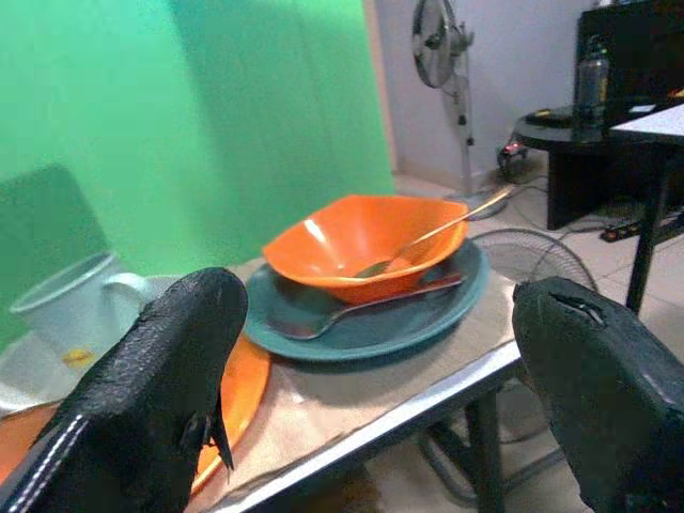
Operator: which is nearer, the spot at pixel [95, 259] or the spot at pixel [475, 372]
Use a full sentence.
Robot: Checking the spot at pixel [95, 259] against the spot at pixel [475, 372], the one with less depth is the spot at pixel [475, 372].
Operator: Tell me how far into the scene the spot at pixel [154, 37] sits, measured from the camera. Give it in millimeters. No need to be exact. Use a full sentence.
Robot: From where the picture was taken, the spot at pixel [154, 37] is about 463 millimeters away.
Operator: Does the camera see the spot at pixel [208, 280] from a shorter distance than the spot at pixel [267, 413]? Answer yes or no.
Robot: yes
